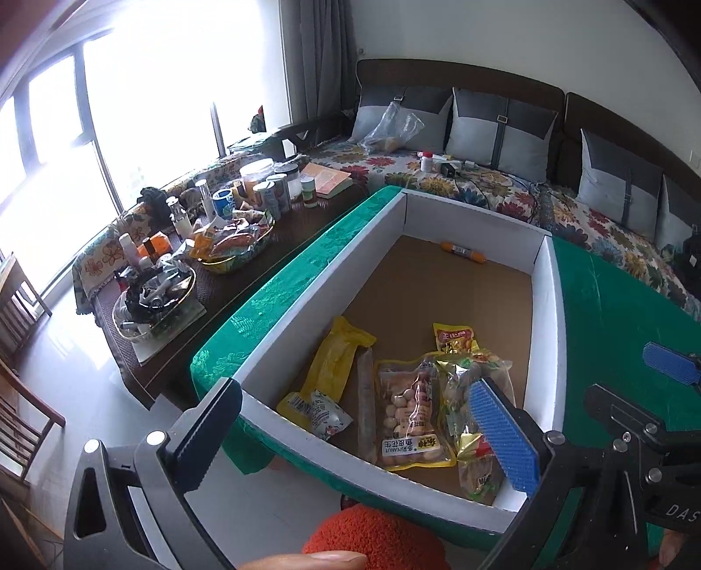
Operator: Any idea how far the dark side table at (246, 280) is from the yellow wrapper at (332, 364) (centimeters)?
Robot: 37.5
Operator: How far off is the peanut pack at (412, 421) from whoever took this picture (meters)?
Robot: 0.258
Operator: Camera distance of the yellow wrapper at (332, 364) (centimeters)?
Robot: 32.8
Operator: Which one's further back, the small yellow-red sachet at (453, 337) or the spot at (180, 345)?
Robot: spot at (180, 345)
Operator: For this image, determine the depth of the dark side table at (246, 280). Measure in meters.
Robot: 0.599
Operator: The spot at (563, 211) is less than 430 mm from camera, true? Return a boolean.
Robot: False
